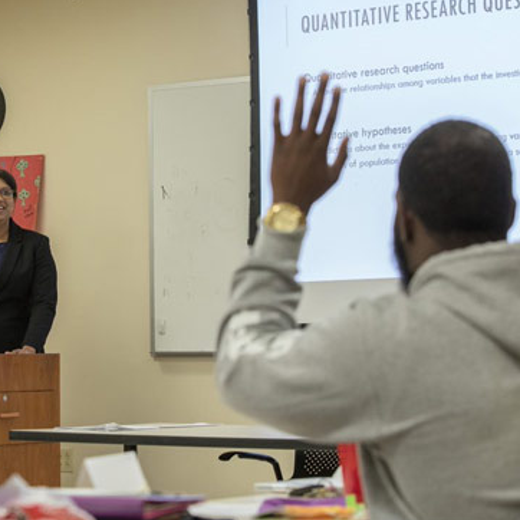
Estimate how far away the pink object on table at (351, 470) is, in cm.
275.6
